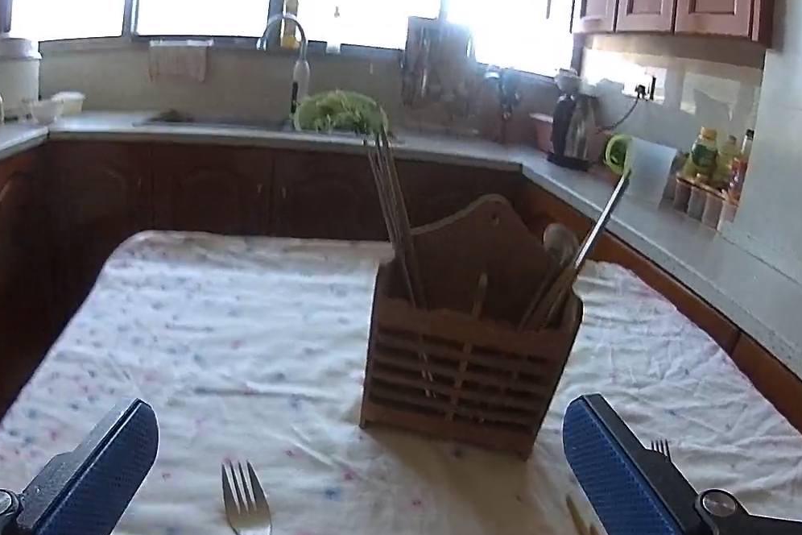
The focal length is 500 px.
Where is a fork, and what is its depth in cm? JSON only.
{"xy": [247, 508], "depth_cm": 28.8}
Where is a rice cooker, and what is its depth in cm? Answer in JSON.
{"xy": [10, 56], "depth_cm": 130.6}
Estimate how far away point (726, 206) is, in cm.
93.0
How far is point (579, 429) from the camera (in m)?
0.10
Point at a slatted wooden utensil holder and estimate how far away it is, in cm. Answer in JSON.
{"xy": [452, 369], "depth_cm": 34.7}
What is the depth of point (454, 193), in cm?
141.6
